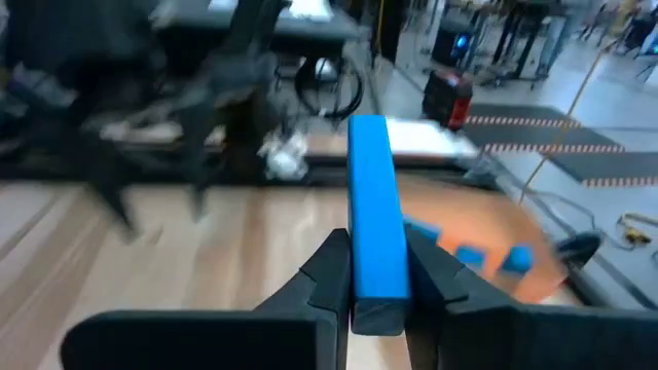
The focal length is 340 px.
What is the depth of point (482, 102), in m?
3.649
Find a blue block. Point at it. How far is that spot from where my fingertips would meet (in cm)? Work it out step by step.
Where the fingertips would meet: at (367, 243), depth: about 10.9 cm
Blue block: at (382, 291), depth: about 8.0 cm
Ahead = object depth - fingertip depth = 8.0 - 10.9 = -2.9 cm
Right of the fingertips: about 0.1 cm
Down from the fingertips: about 0.7 cm
Straight-line distance = sqrt(ahead^2 + right^2 + down^2) = sqrt((-2.9)^2 + 0.1^2 + 0.7^2) = 3.0 cm
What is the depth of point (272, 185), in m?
0.475
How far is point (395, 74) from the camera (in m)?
4.048
